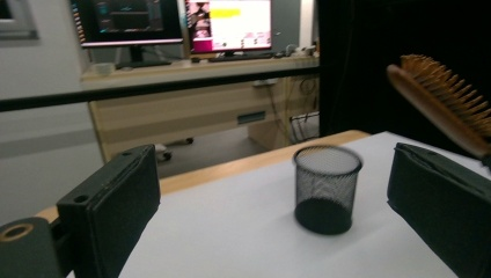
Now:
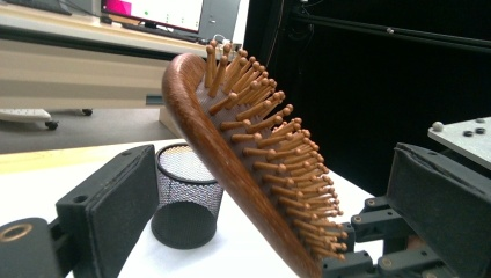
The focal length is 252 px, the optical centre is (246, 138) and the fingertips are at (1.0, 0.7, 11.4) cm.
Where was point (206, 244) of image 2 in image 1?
[347, 233]
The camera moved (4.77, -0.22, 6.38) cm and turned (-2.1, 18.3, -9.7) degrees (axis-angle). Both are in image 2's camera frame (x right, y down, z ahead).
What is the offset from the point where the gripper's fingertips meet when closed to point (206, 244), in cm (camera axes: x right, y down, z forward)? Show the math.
Same point in image 1: (347, 233)
Lens distortion: small
Without the rotation = (347, 233) rotated by (2.1, -18.3, 9.7) degrees = (246, 225)
Parallax in x = 246 − 206 = 40 px
Pixels from centre = 246 − 246 = 0 px
Depth = (focal length × move right − pixels from centre × move ahead) / parallax = (252 × 4.77 − 0 × 6.38) / 40 = (1202.04 − 0) / 40 = 1202.04 / 40 = 30.1 cm
Right of the camera = (x − centre x) × depth / focal length = (206 − 246) × 30.1 / 252 = -4.8 cm
Down from the camera = (y − centre y) × depth / focal length = (244 − 138) × 30.1 / 252 = 12.7 cm
From the fingertips = (right, down, depth) − fingertips = (-4.8, 12.7, 30.1) − (1.0, 0.7, 11.4) = (-5.8, 12.0, 18.7) cm
Is that point where the fingertips would close? no
